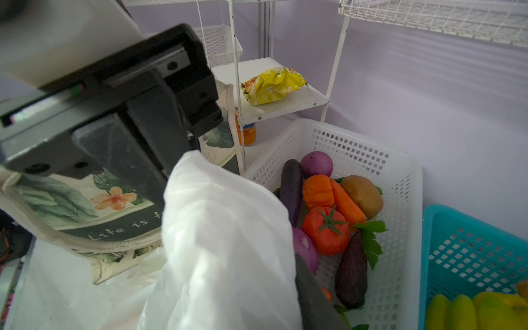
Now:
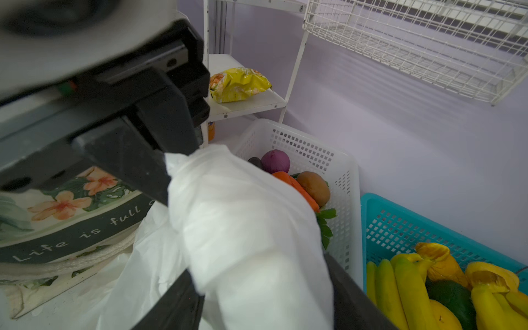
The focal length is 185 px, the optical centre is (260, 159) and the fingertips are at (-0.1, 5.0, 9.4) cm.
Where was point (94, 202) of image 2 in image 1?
[139, 197]
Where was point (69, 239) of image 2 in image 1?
[125, 226]
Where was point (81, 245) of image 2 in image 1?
[134, 233]
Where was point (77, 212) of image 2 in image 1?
[127, 205]
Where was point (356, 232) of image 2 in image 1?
[412, 253]
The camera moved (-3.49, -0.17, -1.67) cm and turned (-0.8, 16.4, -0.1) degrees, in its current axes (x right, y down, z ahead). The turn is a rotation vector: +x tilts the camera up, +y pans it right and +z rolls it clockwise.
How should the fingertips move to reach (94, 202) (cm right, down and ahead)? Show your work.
Same point in image 1: (139, 197)
Lens distortion: small
Corrected for the turn = (139, 197) rotated by (0.8, -16.4, 0.1) degrees = (43, 205)
Parallax in x = 43 - 94 = -51 px
Pixels from centre = 43 - 260 = -217 px
Depth = (focal length × move right - pixels from centre × move ahead) / parallax = (185 × (-3.49) - (-217) × (-1.67)) / (-51) = (-645.65 - 362.39) / (-51) = -1008.04 / (-51) = 19.8 cm
Right of the camera ≈ -17.8 cm
Down from the camera ≈ 4.3 cm
Offset = (right, down, depth) - fingertips = (-17.8, 4.3, 19.8) - (-0.1, 5.0, 9.4) = (-17.7, -0.7, 10.4) cm
Is that point where the fingertips would close? no
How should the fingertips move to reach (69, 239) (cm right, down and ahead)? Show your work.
Same point in image 1: (125, 226)
Lens distortion: small
Corrected for the turn = (125, 226) rotated by (0.8, -16.4, 0.1) degrees = (20, 244)
Parallax in x = 20 - 69 = -49 px
Pixels from centre = 20 - 260 = -240 px
Depth = (focal length × move right - pixels from centre × move ahead) / parallax = (185 × (-3.49) - (-240) × (-1.67)) / (-49) = (-645.65 - 400.8) / (-49) = -1046.45 / (-49) = 21.4 cm
Right of the camera ≈ -22.1 cm
Down from the camera ≈ 8.7 cm
Offset = (right, down, depth) - fingertips = (-22.1, 8.7, 21.4) - (-0.1, 5.0, 9.4) = (-22.0, 3.7, 12.0) cm
Is that point where the fingertips would close? no
